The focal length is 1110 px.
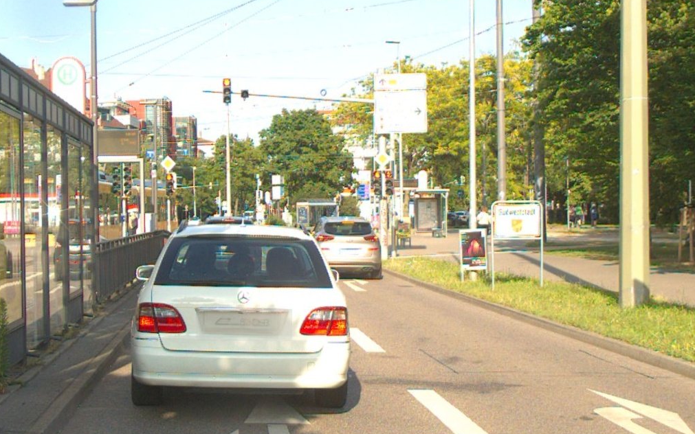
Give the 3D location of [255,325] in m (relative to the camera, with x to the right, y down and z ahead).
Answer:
(-0.68, 0.77, 8.20)

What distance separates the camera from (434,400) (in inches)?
383

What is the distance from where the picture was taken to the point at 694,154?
90.7 feet

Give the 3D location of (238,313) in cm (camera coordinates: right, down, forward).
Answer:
(-80, 67, 810)

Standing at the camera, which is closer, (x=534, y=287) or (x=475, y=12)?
(x=534, y=287)

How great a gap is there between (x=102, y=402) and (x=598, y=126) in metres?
24.6

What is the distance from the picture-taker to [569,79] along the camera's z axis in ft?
116

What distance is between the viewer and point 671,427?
8.71 m

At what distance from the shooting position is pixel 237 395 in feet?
26.9

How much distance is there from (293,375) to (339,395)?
0.99 meters

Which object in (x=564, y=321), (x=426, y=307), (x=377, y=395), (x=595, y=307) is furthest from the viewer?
(x=426, y=307)

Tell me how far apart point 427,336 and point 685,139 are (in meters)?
15.2

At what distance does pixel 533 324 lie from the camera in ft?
57.0

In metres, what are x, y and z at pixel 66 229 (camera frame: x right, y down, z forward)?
(-3.23, 0.13, 12.56)

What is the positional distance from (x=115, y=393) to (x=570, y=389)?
416 centimetres

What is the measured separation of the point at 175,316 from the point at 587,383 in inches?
183

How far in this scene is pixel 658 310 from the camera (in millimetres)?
16872

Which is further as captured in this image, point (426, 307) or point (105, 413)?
point (426, 307)

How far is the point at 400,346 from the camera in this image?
14.0 metres

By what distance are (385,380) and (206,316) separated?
3397 mm

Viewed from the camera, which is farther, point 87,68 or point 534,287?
point 534,287

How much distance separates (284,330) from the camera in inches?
319

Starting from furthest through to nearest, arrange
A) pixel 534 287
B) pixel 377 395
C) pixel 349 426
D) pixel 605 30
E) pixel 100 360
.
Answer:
pixel 605 30
pixel 534 287
pixel 100 360
pixel 377 395
pixel 349 426
